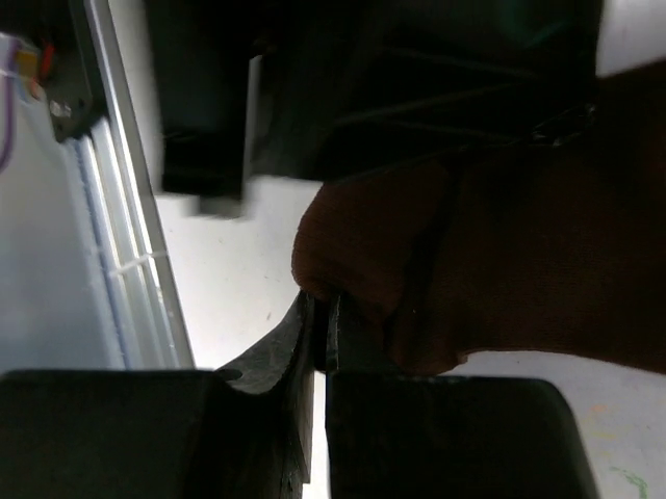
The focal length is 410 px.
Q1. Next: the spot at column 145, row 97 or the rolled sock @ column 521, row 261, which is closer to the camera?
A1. Pretty sure it's the rolled sock @ column 521, row 261.

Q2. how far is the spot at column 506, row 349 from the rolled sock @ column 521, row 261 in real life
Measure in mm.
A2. Close to 30 millimetres.

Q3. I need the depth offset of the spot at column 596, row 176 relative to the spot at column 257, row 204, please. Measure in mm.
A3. Approximately -89 millimetres.

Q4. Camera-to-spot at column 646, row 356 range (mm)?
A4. Maybe 111 millimetres.

